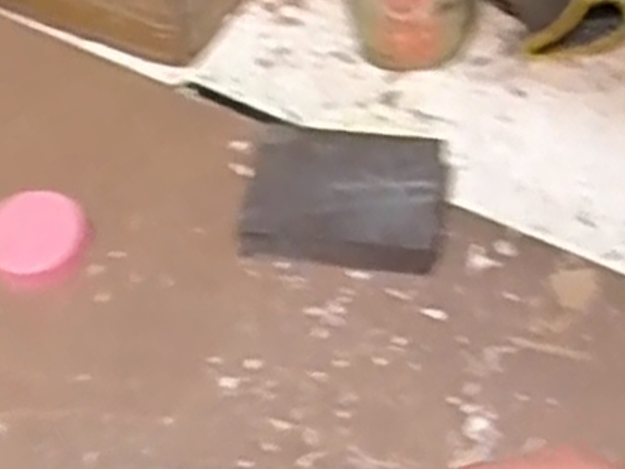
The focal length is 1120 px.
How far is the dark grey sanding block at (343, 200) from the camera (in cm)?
56.5
